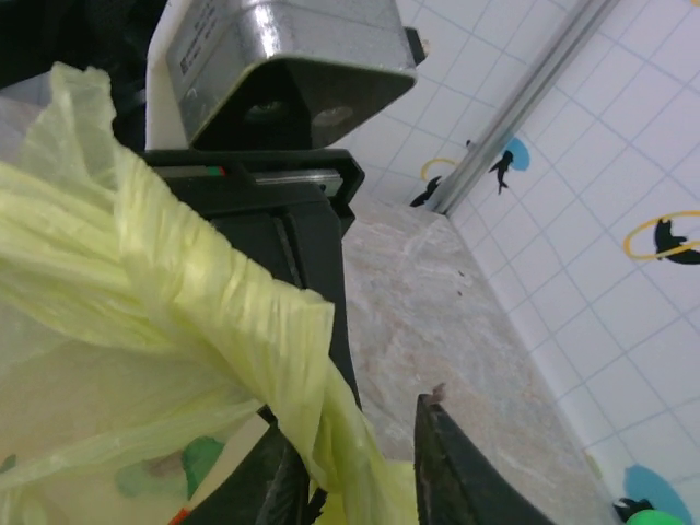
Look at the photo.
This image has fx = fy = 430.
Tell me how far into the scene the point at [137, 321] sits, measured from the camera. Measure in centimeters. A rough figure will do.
That's 9 cm.
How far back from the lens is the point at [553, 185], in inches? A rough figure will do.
It's roughly 26 in from the lens.
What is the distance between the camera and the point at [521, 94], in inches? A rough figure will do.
Roughly 28 in.
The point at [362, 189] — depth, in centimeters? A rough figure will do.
It's roughly 81 cm from the lens.
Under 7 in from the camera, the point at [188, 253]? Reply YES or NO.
YES
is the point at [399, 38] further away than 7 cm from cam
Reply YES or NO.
YES
